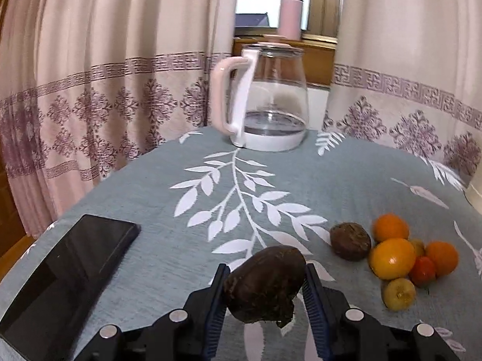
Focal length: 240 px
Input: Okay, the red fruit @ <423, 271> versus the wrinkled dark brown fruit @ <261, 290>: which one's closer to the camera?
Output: the wrinkled dark brown fruit
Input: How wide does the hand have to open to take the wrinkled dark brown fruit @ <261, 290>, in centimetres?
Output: around 3 centimetres
